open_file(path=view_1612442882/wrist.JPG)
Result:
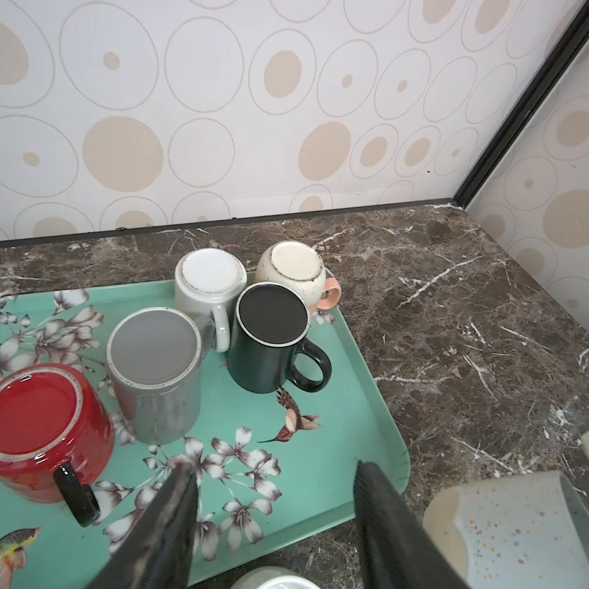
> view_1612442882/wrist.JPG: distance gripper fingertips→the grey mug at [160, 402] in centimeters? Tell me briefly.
About 19.9 centimeters.
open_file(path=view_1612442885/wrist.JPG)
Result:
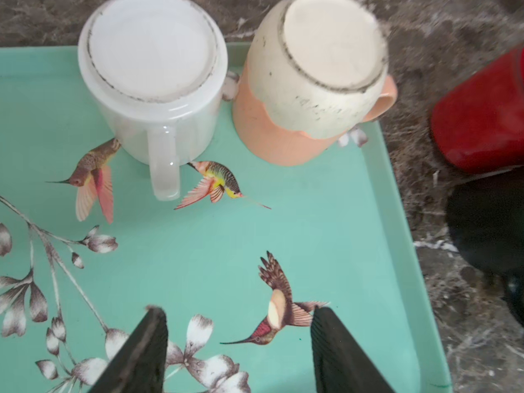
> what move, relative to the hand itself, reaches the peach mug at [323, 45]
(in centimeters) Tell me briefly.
The move is 5.0 centimeters right, 7.4 centimeters up and 10.8 centimeters forward.
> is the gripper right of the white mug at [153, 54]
Yes
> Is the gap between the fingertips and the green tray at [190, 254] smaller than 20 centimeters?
Yes
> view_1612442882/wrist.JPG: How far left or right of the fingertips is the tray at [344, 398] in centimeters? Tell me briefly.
Roughly 8.9 centimeters right.
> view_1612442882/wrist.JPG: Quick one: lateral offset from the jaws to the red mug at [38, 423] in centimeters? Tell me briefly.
Roughly 17.7 centimeters left for the red mug at [38, 423].
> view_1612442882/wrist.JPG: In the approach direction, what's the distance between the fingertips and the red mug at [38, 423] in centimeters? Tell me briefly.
Something like 12.3 centimeters.
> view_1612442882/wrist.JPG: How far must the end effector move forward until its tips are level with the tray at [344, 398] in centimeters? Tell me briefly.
The tray at [344, 398]: 25.0 centimeters.
